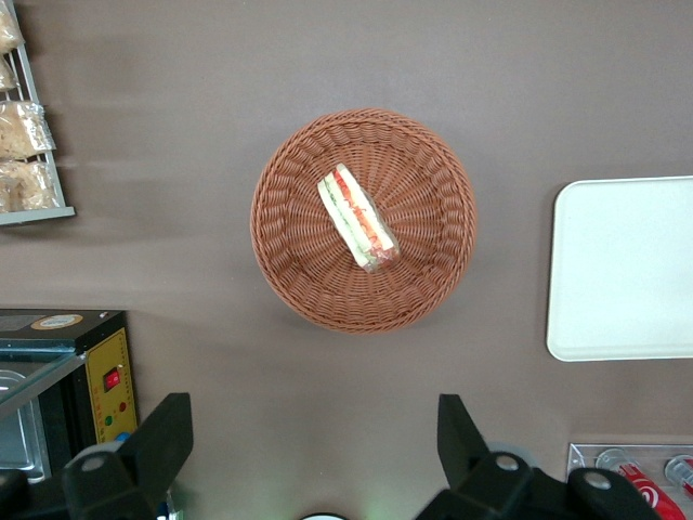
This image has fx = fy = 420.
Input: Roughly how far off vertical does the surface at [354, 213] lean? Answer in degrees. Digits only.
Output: 58
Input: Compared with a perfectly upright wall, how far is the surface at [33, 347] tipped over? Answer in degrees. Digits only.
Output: 64
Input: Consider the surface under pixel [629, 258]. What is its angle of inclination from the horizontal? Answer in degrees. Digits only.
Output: 0
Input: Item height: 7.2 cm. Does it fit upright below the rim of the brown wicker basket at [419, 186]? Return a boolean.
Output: False
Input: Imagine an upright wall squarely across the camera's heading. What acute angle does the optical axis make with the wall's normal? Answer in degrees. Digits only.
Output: 78
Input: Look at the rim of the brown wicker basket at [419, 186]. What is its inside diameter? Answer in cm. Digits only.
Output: 26.9
